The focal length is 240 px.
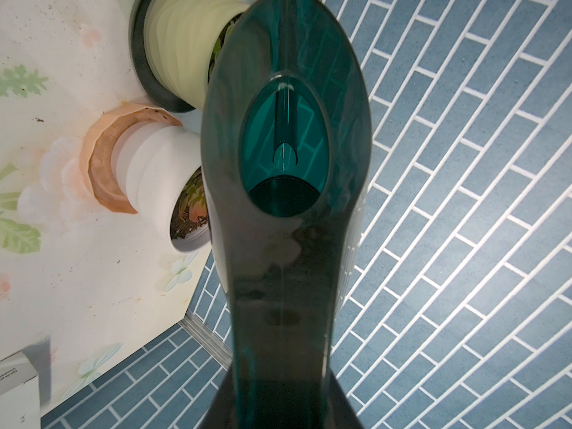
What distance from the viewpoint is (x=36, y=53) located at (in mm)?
186

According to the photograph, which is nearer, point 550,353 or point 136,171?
point 136,171

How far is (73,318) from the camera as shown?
342 millimetres

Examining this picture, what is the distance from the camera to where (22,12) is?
0.171m

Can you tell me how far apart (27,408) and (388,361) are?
0.621 meters

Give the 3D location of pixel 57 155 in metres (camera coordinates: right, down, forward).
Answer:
(-0.229, -0.055, 0.229)

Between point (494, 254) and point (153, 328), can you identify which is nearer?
point (494, 254)

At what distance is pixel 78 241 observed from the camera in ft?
0.951

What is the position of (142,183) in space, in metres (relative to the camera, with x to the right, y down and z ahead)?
(-0.149, -0.029, 0.241)

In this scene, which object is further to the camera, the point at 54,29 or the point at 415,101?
the point at 415,101

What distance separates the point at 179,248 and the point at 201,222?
0.045 m

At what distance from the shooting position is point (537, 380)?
17.60 inches

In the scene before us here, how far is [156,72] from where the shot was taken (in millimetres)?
257

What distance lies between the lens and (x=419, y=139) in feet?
1.494

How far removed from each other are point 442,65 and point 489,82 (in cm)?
7.5

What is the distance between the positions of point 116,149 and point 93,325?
1.002 ft

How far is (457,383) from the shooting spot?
19.45 inches

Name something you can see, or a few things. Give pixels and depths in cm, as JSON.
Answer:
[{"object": "white pot", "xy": [156, 178], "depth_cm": 23.3}]
